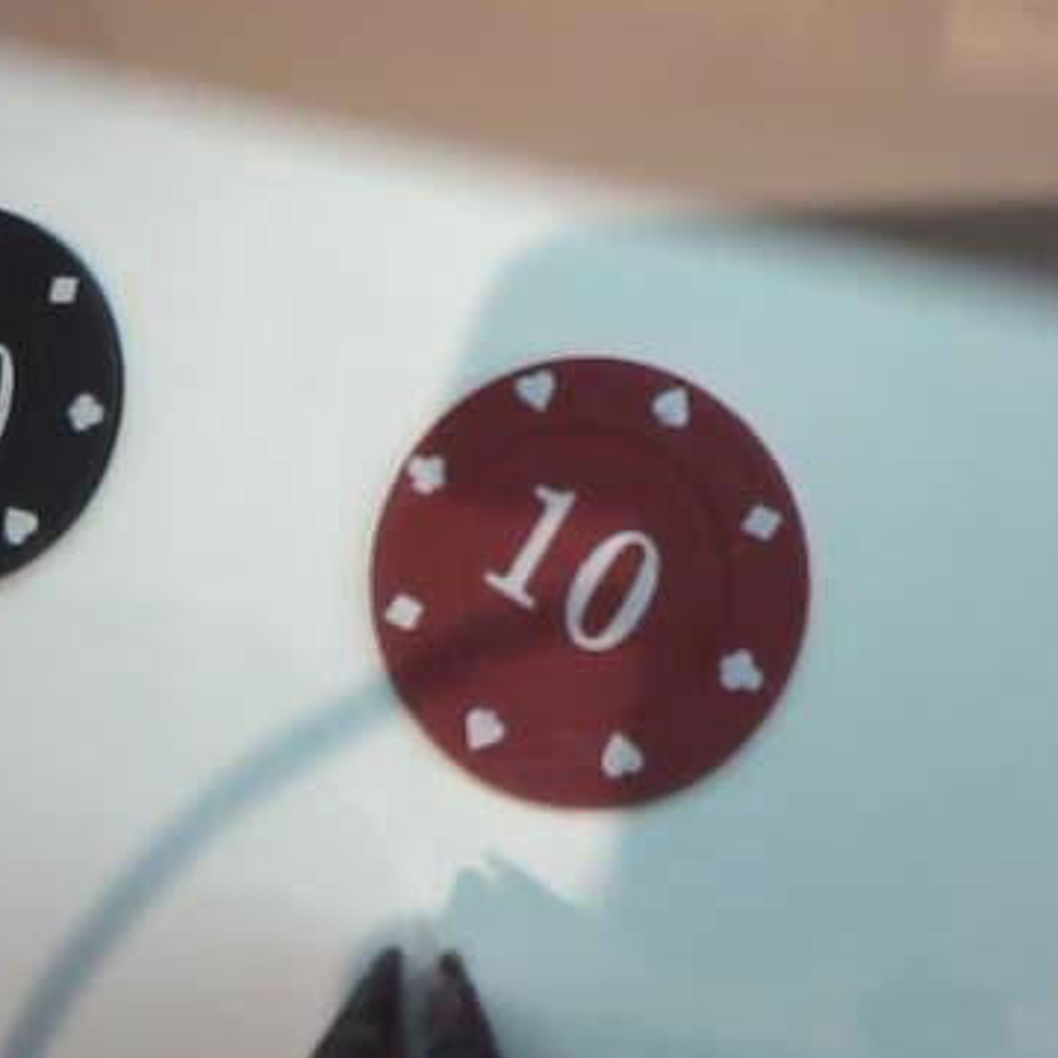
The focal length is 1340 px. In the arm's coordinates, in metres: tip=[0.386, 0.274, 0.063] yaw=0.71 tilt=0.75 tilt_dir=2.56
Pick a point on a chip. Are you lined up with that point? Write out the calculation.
Chip: pixel (590, 579)
Spot straight below the gripper: (500, 903)
Offset right in the image ~ 0.008 m
Offset up in the image ~ 0.028 m
Image right, in the arm's axes = (cos(yaw), sin(yaw)) = (cos(0.71), sin(0.71)) = (0.758, 0.652)
Image up, in the arm's axes = (-sin(yaw), cos(yaw)) = (-0.652, 0.758)
Move = offset right * image right + offset up * image up = 0.008 * (0.758, 0.652) + 0.028 * (-0.652, 0.758) = (-0.012, 0.026) m
Goal = tip + move = (0.386, 0.274) + (-0.012, 0.026) = (0.374, 0.300) m
Length of the move = sqrt((-0.012)**2 + 0.026**2) = 0.029 m
Lined up (within 0.02 m)? 0.029 >= 0.02, so no
